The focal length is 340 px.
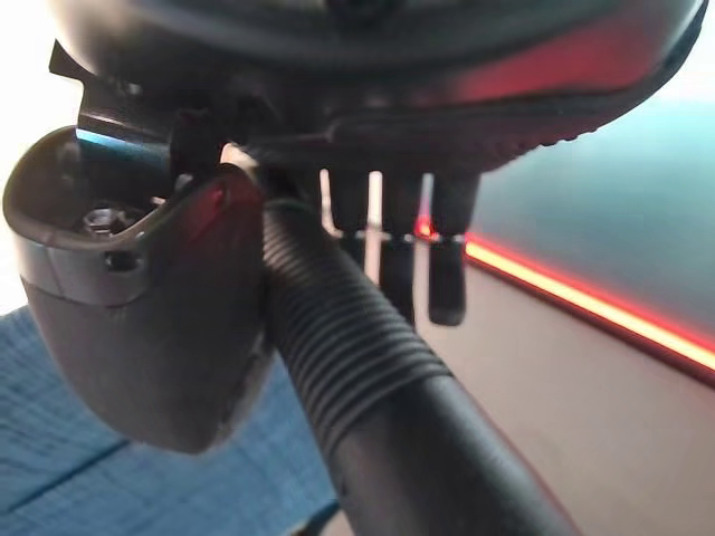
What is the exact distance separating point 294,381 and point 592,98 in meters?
0.07

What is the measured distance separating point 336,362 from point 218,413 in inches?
1.50

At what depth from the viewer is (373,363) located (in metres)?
0.06

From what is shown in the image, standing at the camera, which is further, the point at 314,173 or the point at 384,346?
the point at 314,173

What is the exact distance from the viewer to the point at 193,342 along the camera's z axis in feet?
0.23

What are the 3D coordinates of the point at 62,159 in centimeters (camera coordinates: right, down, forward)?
(-5.4, -2.2, 6.1)

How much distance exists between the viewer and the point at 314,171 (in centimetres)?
10.5

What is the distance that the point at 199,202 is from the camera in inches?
2.41

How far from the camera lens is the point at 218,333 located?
0.242 feet

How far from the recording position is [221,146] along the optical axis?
6.5 centimetres

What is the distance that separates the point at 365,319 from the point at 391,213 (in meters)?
0.06

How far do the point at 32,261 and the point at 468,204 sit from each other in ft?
0.37

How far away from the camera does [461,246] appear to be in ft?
0.41

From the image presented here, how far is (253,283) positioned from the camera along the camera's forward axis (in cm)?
7.8

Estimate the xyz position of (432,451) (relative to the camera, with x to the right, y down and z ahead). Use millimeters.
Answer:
(12, 27, 53)

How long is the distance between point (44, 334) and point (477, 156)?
9.7 cm

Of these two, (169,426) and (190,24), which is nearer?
(190,24)

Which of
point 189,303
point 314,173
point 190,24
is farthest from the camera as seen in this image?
point 314,173

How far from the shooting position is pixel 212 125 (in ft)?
0.20

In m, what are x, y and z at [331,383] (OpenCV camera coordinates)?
(-0.005, 0.020, 0.065)

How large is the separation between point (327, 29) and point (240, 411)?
0.09 metres

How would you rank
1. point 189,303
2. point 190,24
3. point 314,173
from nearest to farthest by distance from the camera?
point 190,24
point 189,303
point 314,173

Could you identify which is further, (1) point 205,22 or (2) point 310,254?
(2) point 310,254
